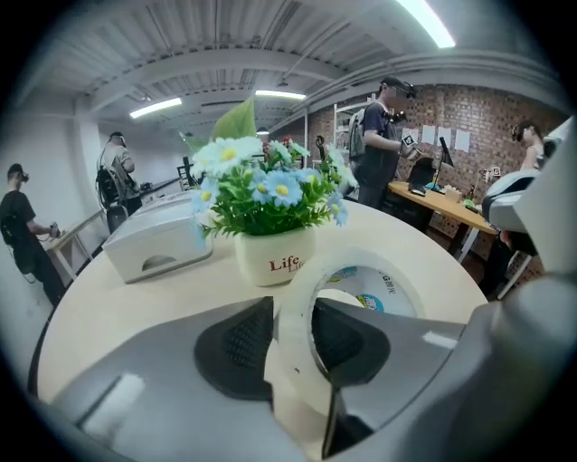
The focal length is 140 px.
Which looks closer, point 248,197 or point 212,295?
point 248,197

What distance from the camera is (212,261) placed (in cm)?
22.3

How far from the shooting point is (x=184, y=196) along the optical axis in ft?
0.994

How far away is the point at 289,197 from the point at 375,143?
1.030m

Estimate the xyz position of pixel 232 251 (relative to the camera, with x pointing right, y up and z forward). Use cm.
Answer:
(-10.6, -3.9, 24.8)

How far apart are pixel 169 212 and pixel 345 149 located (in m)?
2.884

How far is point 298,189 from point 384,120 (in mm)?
1151

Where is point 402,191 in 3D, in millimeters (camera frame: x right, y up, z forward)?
(753, 258, 719)

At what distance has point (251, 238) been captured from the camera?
0.486ft

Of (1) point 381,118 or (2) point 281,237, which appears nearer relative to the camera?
(2) point 281,237

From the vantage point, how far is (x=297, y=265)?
0.578 ft

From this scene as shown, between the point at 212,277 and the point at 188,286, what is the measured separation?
0.041 metres

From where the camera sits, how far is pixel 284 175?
0.112 metres

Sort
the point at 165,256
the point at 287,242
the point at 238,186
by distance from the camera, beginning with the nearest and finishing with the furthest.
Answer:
the point at 238,186 → the point at 287,242 → the point at 165,256

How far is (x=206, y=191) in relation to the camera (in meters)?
0.109

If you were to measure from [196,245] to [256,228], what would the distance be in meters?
0.136

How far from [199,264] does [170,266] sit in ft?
0.176

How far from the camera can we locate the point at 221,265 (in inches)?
8.47

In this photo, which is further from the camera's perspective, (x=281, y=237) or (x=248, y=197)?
(x=281, y=237)

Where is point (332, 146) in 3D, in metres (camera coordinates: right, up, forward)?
(0.051, 0.099, 0.140)

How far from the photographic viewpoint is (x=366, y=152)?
2.785 feet

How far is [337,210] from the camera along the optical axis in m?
0.132

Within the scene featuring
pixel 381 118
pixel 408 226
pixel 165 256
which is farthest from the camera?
pixel 381 118
